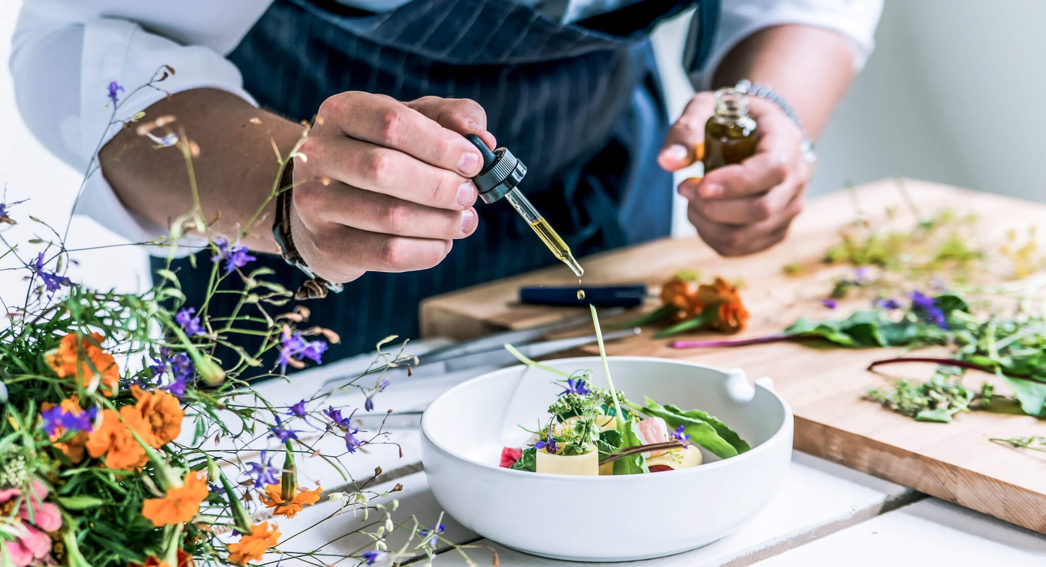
Q1. From where this photo was taken, how far away is the glass dropper pipette near column 507, row 187?
A1. around 27.8 inches

Q2. From where this photo was taken, how far away is the small amber glass bottle near column 729, row 131?
A2. around 37.1 inches

Q3. From where this photo was taken, how far away is the white ceramic bowl near column 600, row 498?
A3. around 25.1 inches

Q4. From where this photo was taken, how far away is the blue handled tool near column 588, row 297?
A4. around 38.4 inches

Q5. How far should the jaws open to grab the glass dropper pipette near column 507, row 187?
A5. around 1.0 inches

Q6. Check the length of the glass dropper pipette near column 507, row 187.
A6. around 3.6 inches

Q7. I need the width of the small amber glass bottle near column 729, row 131.
A7. around 1.4 inches

